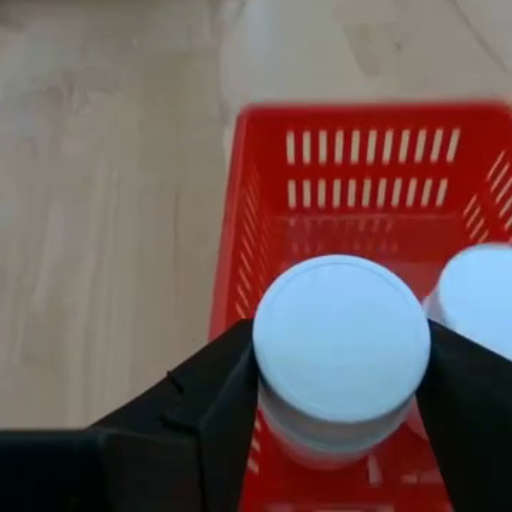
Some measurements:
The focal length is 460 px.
If the camera stays put, does the round cap near column 340, row 326 need to go right or left to end up horizontally centred?
A: right B: left
Answer: B
Does the round cap near column 340, row 326 span less than 2 cm in width?
A: No B: Yes
Answer: A
